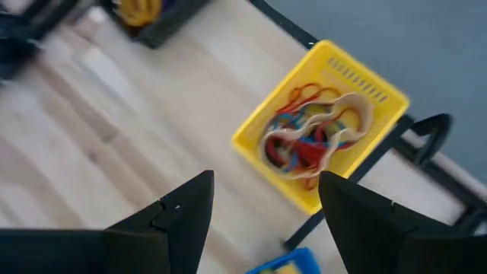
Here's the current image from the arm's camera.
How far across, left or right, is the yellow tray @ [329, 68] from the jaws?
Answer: For the yellow tray @ [329, 68]: 8.6 centimeters to the right.
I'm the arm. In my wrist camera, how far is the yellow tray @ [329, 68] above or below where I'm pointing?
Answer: Moving 3.2 centimeters up aligns it.
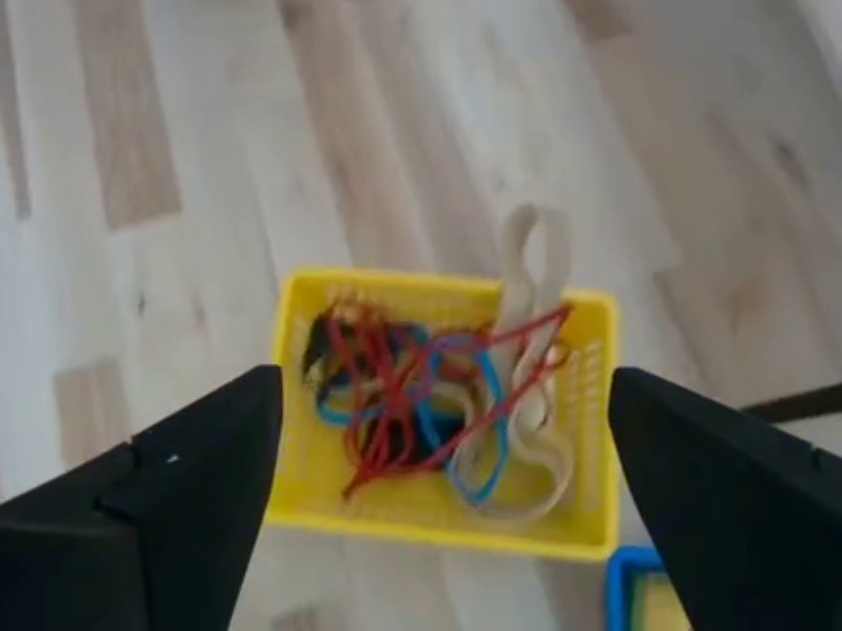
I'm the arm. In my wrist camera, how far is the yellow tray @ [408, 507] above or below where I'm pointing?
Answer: Moving 15.4 centimeters down aligns it.
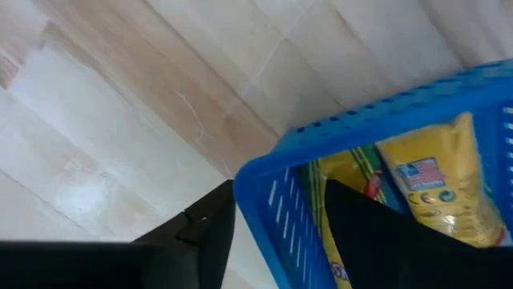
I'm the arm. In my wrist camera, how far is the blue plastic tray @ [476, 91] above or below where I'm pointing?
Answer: Moving 4.7 centimeters up aligns it.
